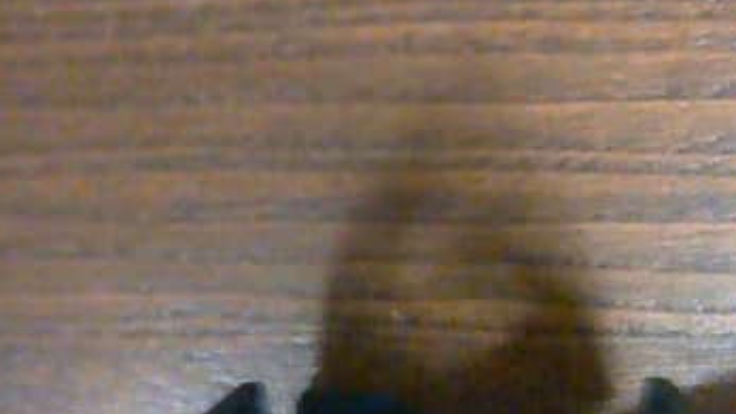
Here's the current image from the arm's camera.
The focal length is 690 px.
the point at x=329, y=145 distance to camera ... 4.2 inches
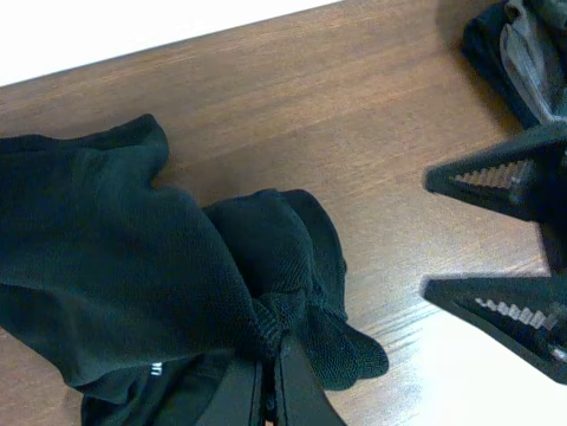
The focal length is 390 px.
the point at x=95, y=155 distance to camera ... 13.7 inches
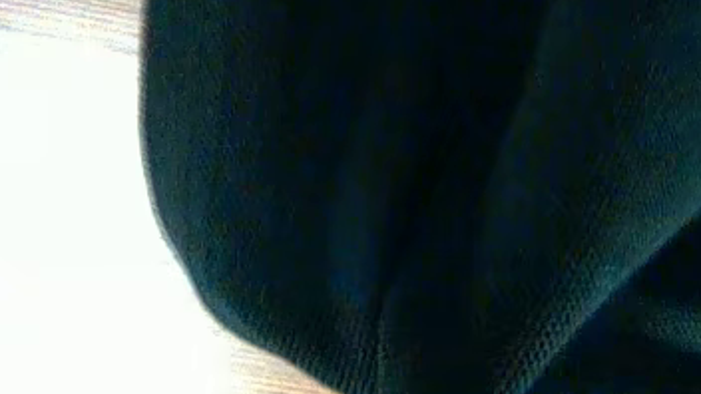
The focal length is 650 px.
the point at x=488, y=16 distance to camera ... 5.7 inches
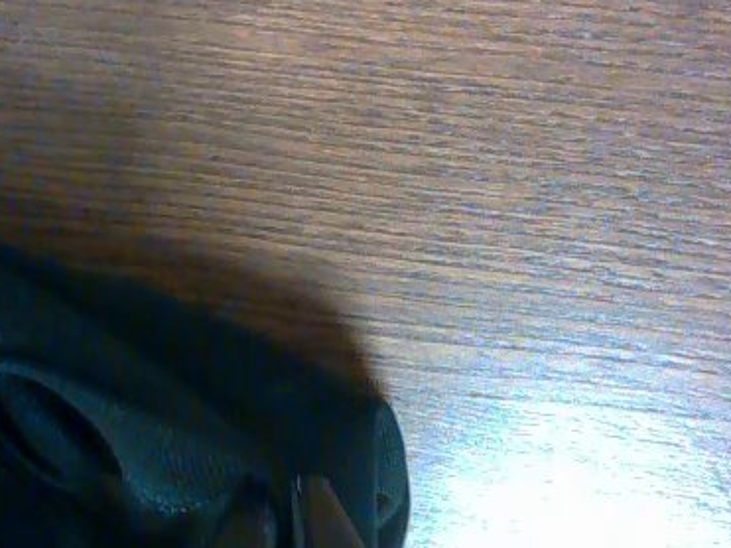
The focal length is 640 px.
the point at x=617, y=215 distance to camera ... 6.7 inches
